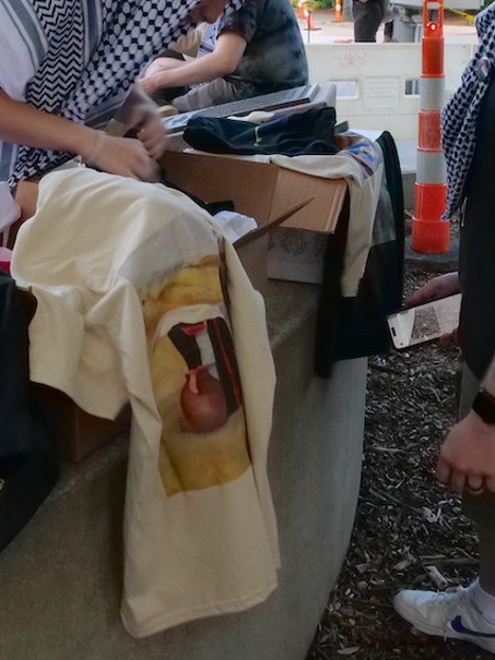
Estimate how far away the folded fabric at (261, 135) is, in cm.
249.0
